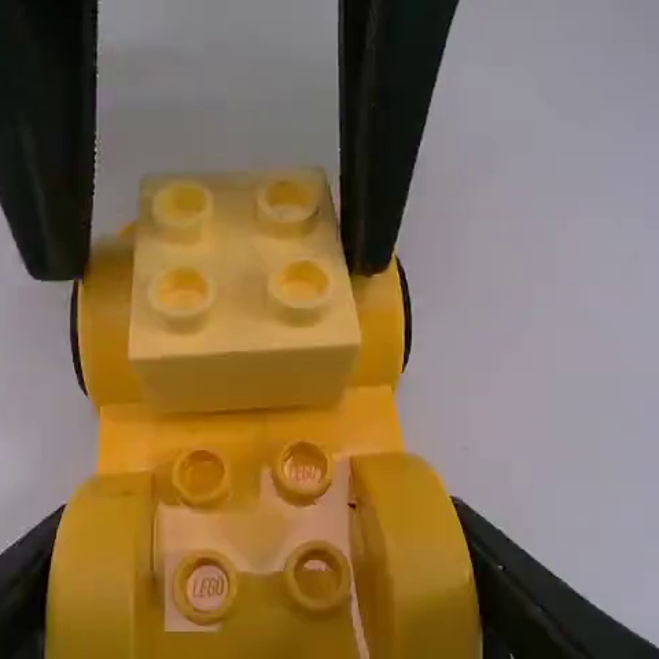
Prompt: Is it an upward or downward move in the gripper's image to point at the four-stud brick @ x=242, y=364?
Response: up

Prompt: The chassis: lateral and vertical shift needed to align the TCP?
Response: left 2.4 centimetres, then up 1.7 centimetres

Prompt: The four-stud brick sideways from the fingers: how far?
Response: left 0.3 centimetres

